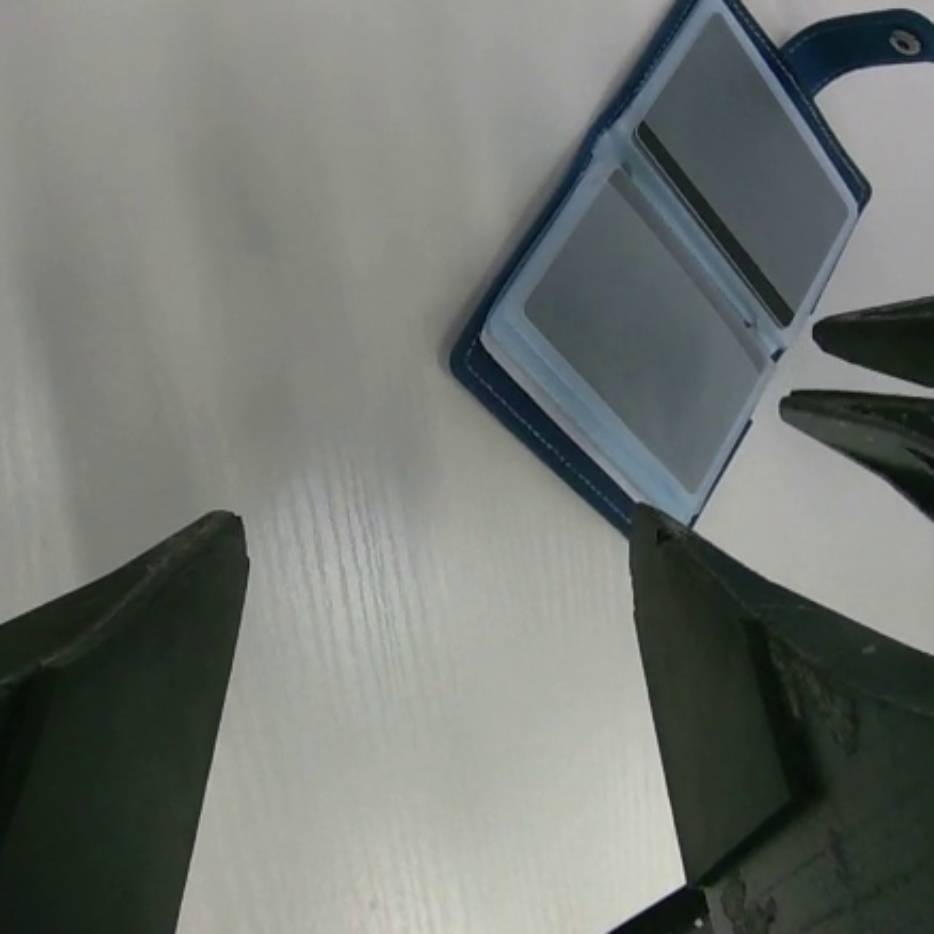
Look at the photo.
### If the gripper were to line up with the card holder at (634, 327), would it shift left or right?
right

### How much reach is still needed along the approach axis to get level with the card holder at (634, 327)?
About 3.6in along the axis.

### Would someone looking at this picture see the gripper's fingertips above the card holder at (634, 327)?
No.

